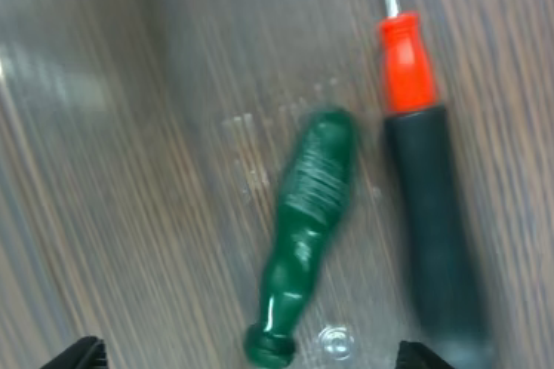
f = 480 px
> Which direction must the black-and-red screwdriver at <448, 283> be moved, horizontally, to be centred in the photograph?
Left.
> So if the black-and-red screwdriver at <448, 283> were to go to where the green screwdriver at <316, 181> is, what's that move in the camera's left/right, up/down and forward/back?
Left by 0.037 m, then up by 0.029 m, then back by 0.001 m.
